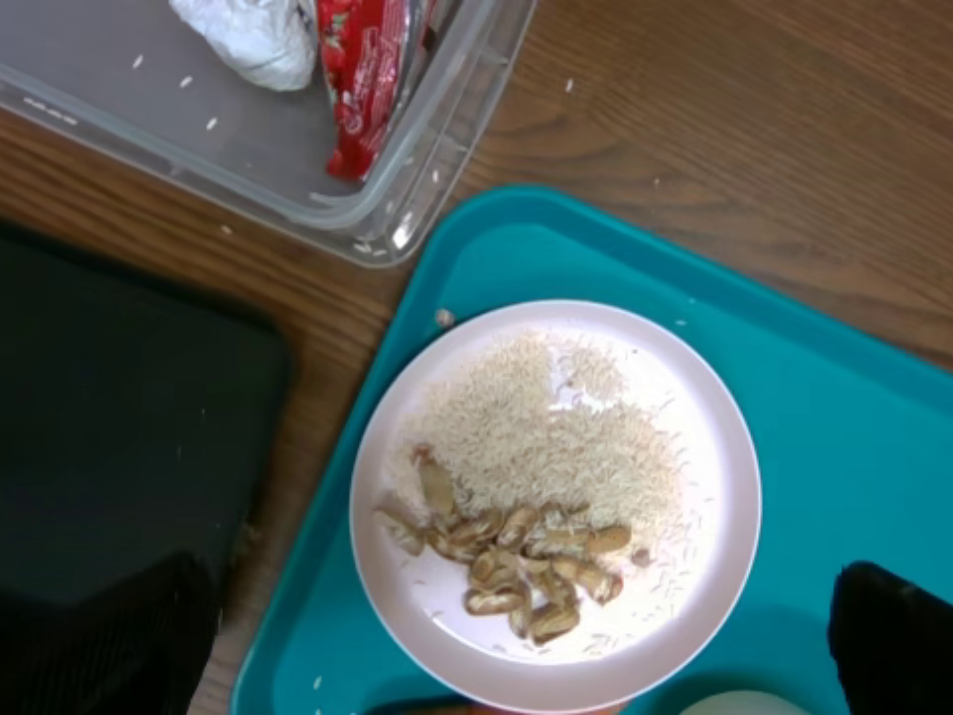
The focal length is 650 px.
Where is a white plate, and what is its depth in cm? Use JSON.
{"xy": [628, 648], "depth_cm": 30.5}
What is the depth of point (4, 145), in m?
0.29
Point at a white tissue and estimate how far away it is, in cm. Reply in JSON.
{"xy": [257, 32], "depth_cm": 25.4}
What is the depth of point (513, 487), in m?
0.29
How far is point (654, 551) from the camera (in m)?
0.31
